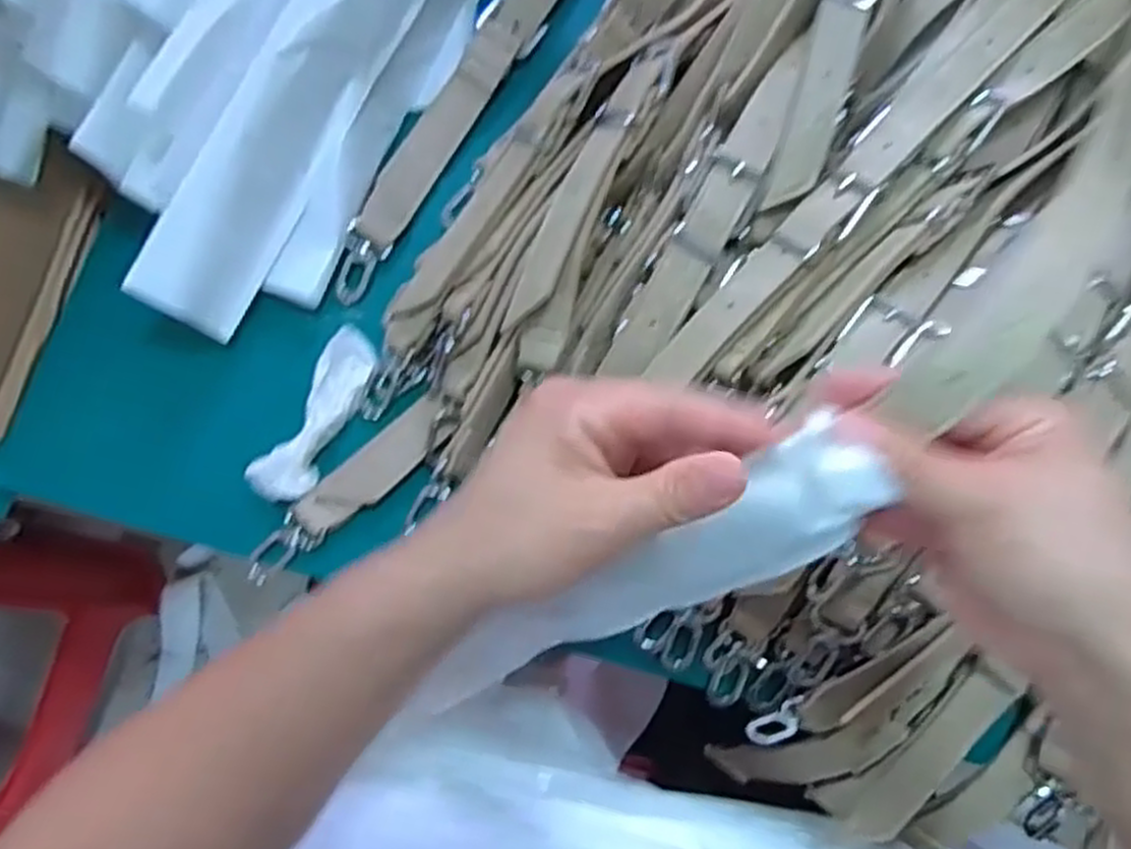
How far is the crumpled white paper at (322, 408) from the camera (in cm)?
42.2
